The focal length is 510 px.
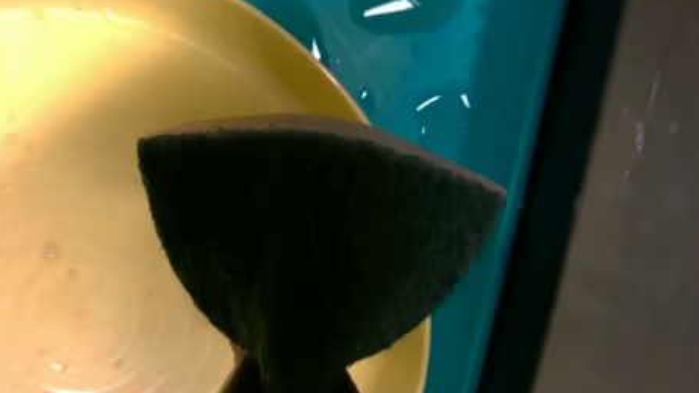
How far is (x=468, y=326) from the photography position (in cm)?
14.4

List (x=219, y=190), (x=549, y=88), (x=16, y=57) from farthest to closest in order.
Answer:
(x=549, y=88)
(x=16, y=57)
(x=219, y=190)

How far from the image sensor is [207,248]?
0.247 feet

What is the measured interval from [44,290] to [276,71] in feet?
0.283

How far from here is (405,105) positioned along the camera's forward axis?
140 millimetres

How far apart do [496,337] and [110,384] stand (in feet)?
0.361

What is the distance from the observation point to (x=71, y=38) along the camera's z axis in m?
0.120

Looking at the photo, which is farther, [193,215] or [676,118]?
[676,118]

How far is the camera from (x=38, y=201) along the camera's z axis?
0.411 feet

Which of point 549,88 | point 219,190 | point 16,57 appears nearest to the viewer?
point 219,190

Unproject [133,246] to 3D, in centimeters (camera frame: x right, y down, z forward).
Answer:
(-5.9, 1.4, 13.2)

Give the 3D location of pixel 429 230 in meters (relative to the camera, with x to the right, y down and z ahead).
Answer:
(0.012, 0.005, 0.079)

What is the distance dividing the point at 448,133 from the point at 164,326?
95 mm

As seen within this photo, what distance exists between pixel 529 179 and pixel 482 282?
3.1 centimetres

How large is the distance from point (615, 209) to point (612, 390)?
0.058 metres

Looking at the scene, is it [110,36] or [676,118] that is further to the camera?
[676,118]

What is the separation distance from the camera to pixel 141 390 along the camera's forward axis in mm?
139

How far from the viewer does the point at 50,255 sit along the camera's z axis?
0.421ft

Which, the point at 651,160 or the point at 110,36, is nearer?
the point at 110,36

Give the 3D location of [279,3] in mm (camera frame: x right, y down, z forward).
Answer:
(-18, -50, 130)

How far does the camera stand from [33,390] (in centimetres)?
13.3

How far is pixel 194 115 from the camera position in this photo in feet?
0.424

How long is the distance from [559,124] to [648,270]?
5.5cm
